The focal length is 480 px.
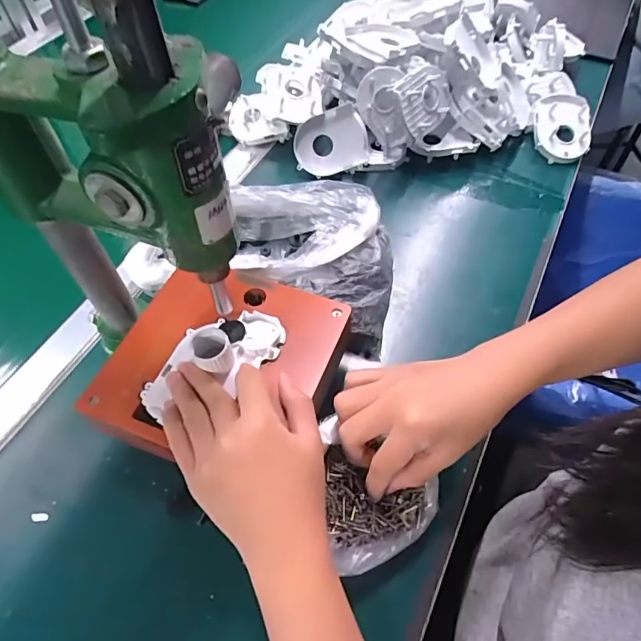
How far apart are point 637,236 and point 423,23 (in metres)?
0.481

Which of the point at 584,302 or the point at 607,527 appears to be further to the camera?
the point at 584,302

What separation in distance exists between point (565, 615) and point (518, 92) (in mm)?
554

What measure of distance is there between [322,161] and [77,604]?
0.472m

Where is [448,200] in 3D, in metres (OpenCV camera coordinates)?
(0.144, -0.134, 0.537)

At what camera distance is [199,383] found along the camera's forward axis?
1.082ft

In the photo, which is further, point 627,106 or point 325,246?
point 627,106

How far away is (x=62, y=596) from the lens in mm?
329

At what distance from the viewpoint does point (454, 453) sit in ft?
1.010

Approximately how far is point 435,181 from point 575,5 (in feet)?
1.791

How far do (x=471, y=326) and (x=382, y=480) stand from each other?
7.83 inches

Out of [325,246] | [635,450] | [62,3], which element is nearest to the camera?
[62,3]

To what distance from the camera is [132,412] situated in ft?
1.086

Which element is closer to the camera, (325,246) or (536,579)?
(536,579)

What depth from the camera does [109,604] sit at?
326 mm

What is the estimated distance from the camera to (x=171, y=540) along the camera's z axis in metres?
0.348

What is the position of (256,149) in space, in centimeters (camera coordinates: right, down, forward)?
(-7.7, -20.7, 59.2)

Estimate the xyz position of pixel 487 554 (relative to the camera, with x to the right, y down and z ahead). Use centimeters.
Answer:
(15.9, 22.2, 44.5)

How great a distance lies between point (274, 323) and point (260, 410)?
9.3cm

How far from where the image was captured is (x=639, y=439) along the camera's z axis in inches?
10.13

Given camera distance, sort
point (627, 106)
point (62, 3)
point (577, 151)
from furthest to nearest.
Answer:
point (627, 106)
point (577, 151)
point (62, 3)

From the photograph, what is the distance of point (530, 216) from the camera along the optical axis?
0.519m

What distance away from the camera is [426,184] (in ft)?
1.816
